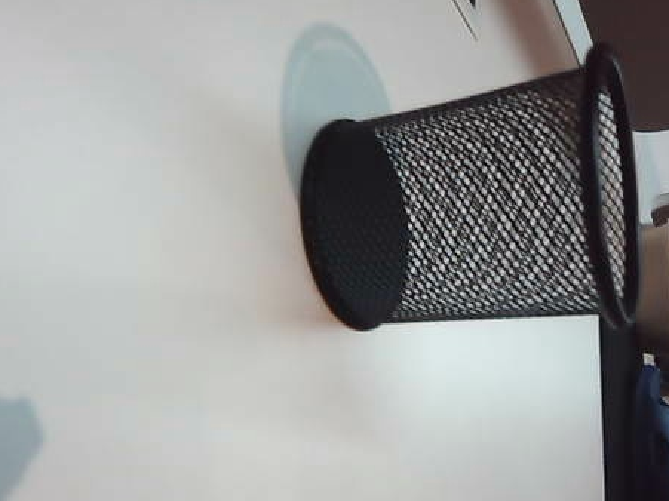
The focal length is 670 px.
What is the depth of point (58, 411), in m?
0.152
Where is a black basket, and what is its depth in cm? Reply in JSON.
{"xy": [487, 205], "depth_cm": 22.0}
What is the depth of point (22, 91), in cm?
14.8
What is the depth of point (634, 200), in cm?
25.8
